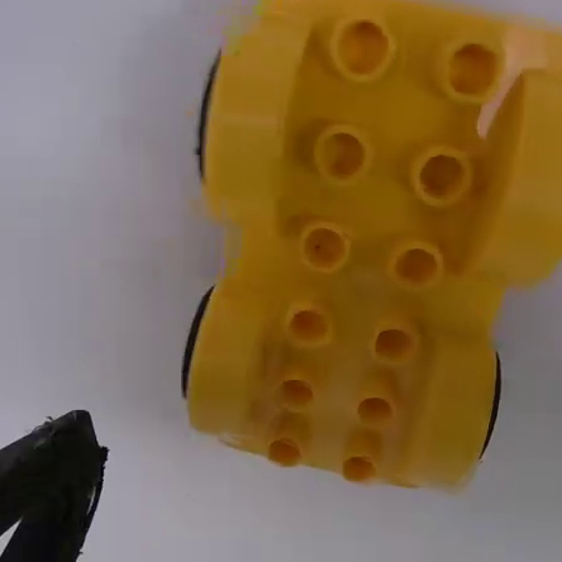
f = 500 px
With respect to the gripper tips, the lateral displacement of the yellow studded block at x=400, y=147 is 0.4 in to the right.
